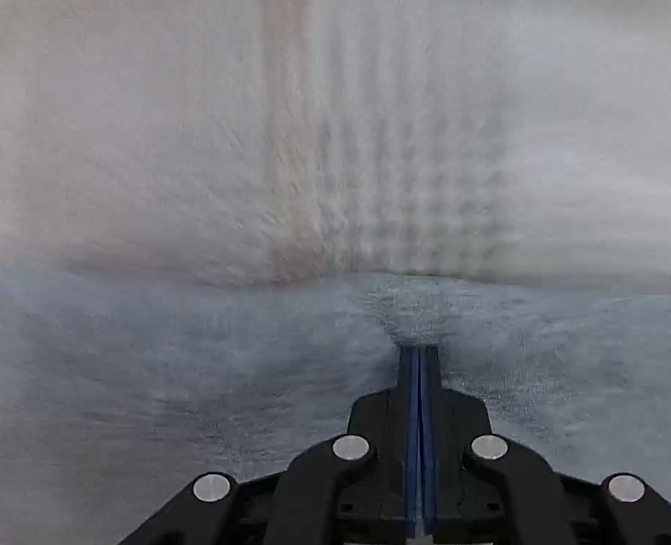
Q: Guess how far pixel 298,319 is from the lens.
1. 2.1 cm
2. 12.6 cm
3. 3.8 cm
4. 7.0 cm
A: 2
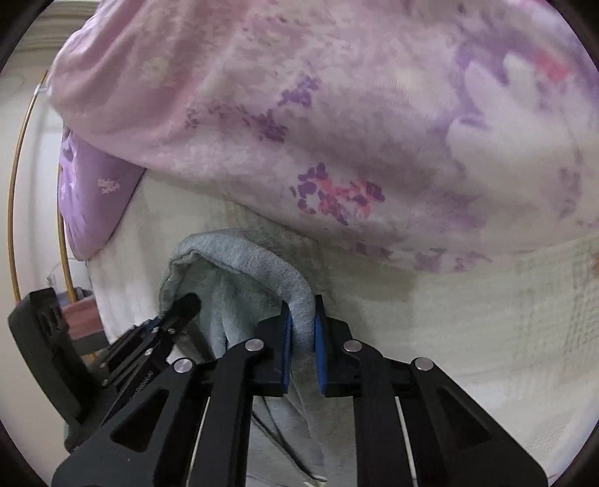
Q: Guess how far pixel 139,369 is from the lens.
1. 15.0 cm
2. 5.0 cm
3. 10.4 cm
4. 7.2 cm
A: 3
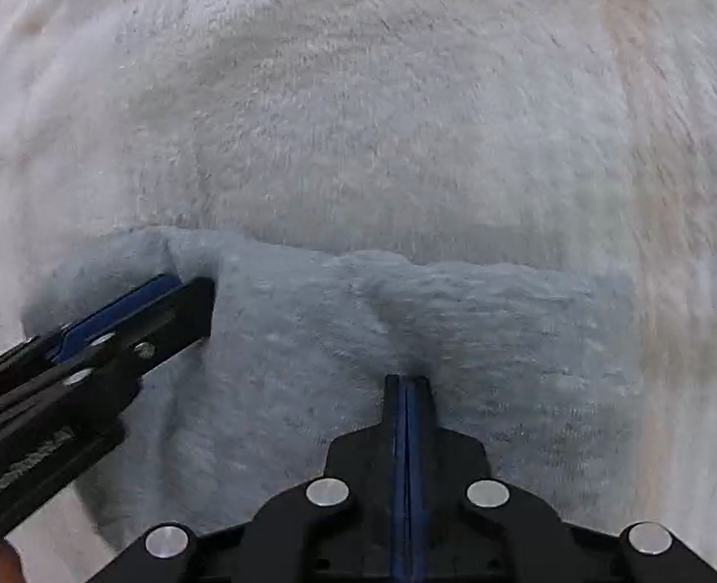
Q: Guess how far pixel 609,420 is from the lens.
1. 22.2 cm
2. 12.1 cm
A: 2
